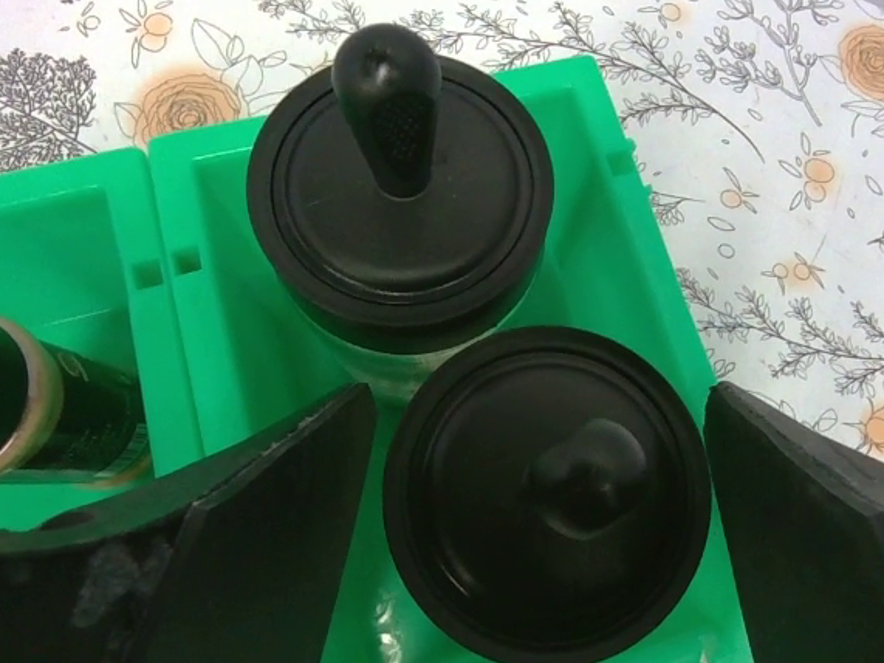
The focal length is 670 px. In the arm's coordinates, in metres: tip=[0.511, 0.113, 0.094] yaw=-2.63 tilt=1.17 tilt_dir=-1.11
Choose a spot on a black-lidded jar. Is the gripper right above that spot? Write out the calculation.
Black-lidded jar: pixel (0, 411)
Going straight down, the gripper lands at: (535, 396)
Error right in the image: about -0.109 m
Error up in the image: about -0.006 m
Image right, in the arm's axes = (cos(yaw), sin(yaw)) = (cos(-2.63), sin(-2.63)) = (-0.872, -0.490)
Image up, in the arm's axes = (-sin(yaw), cos(yaw)) = (0.490, -0.872)
Move = error right * image right + error up * image up = -0.109 * (-0.872, -0.490) + (-0.006) * (0.490, -0.872) = (0.092, 0.059) m
Goal = tip + move = (0.511, 0.113) + (0.092, 0.059) = (0.603, 0.172) m
Distance to move = sqrt(0.092^2 + 0.059^2) = 0.109 m
Lined up (within 0.02 m)? 0.109 >= 0.02, so no
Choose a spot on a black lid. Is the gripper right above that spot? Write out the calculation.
Black lid: pixel (548, 480)
Going straight down, the gripper lands at: (535, 396)
Error right in the image: about -0.001 m
Error up in the image: about -0.020 m
Image right, in the arm's axes = (cos(yaw), sin(yaw)) = (cos(-2.63), sin(-2.63)) = (-0.872, -0.490)
Image up, in the arm's axes = (-sin(yaw), cos(yaw)) = (0.490, -0.872)
Move = error right * image right + error up * image up = -0.001 * (-0.872, -0.490) + (-0.020) * (0.490, -0.872) = (-0.009, 0.018) m
Goal = tip + move = (0.511, 0.113) + (-0.009, 0.018) = (0.502, 0.131) m
Distance to move = sqrt((-0.009)^2 + 0.018^2) = 0.02012 m
Lined up (within 0.02 m)? 0.02012 >= 0.02, so no
